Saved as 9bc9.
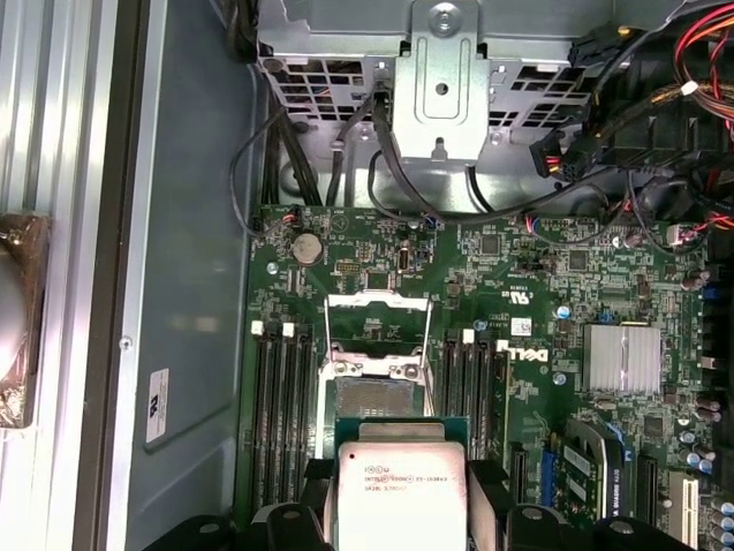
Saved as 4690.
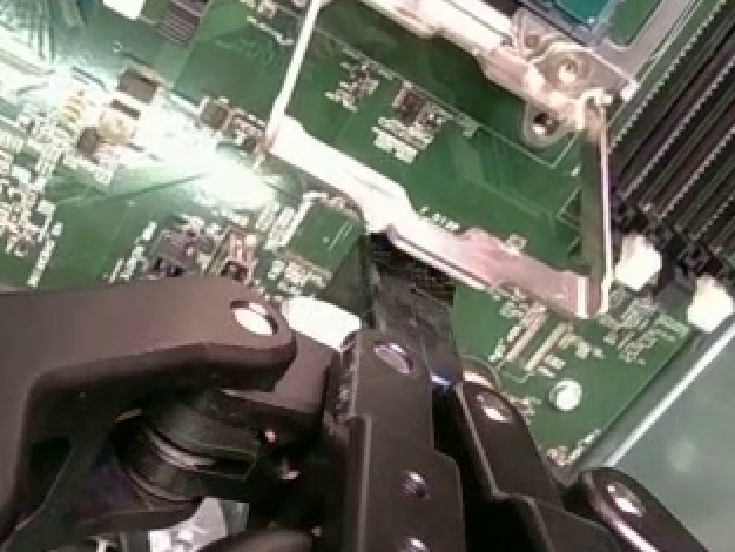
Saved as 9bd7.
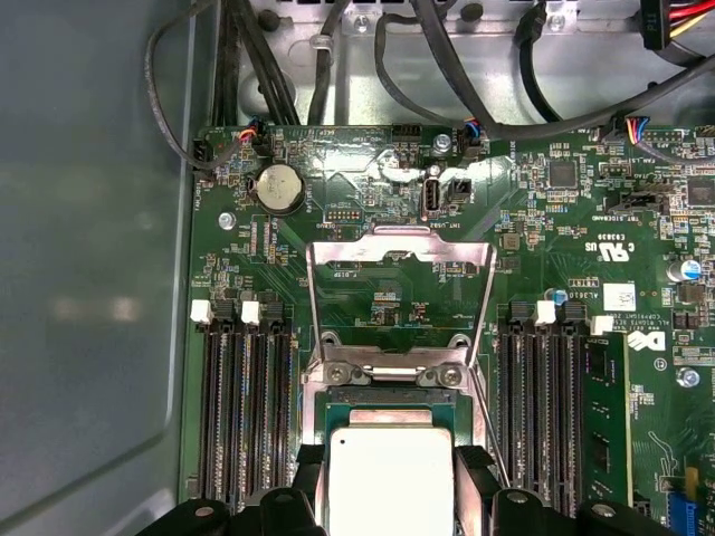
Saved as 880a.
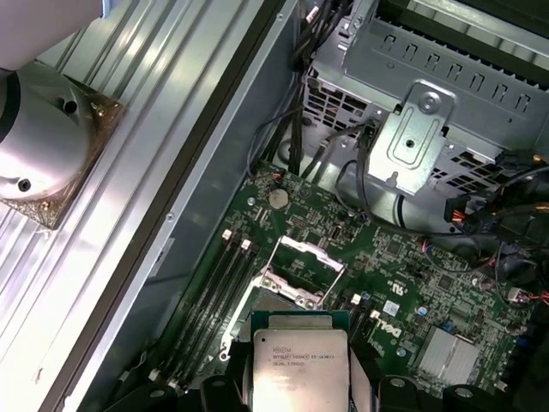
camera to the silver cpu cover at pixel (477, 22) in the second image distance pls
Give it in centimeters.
18.4 centimetres.
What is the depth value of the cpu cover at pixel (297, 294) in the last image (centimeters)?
32.4 centimetres.
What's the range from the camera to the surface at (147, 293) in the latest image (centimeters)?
24.0 centimetres.
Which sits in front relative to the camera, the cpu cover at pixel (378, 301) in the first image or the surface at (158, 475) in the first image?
The surface at (158, 475) in the first image.
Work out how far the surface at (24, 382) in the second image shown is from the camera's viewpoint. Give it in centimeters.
8.2 centimetres.
